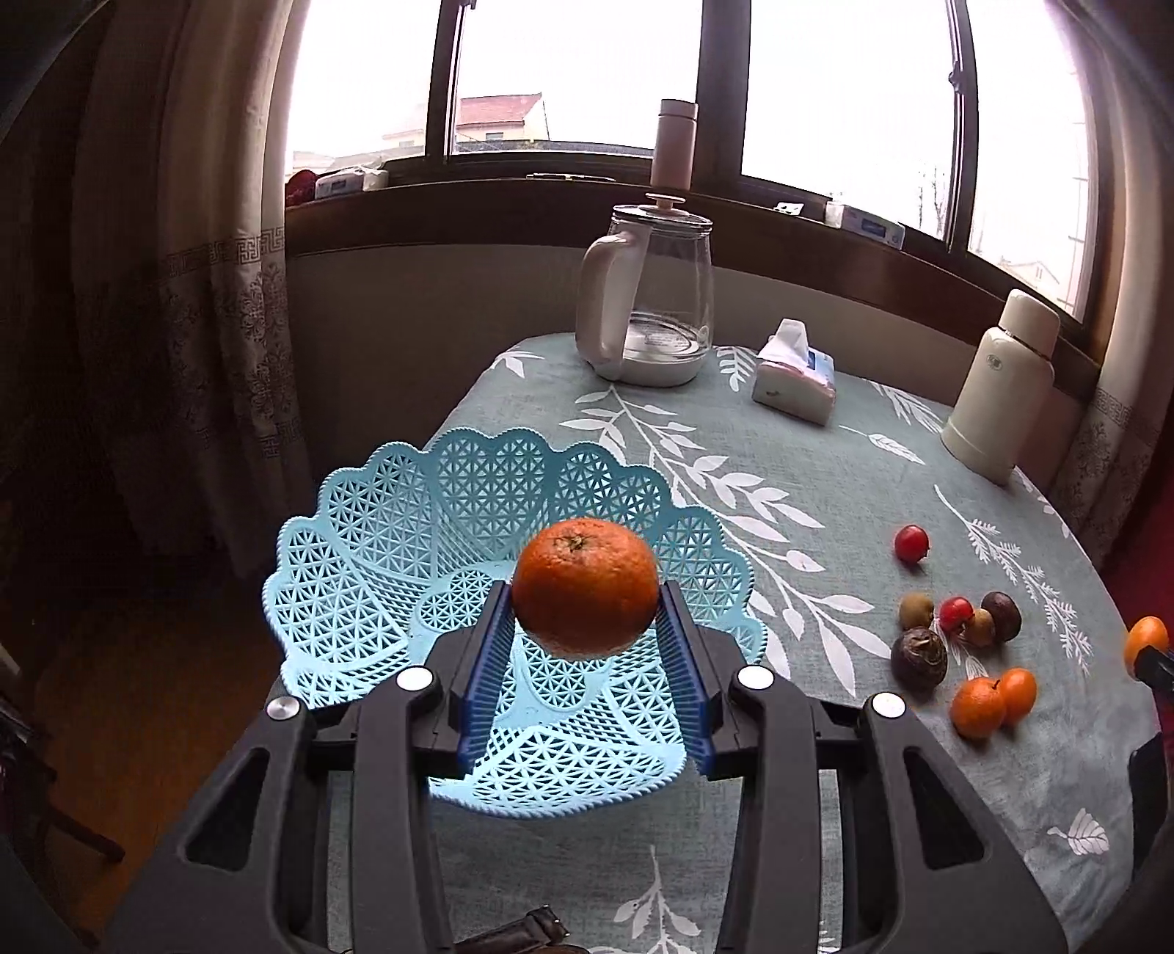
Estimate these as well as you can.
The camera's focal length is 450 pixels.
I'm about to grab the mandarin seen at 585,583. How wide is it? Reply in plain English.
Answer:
roughly 3.7 cm
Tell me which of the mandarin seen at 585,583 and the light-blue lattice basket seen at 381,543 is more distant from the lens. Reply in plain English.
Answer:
The light-blue lattice basket is further.
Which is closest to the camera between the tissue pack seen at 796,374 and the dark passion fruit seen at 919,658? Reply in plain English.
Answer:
That's the dark passion fruit.
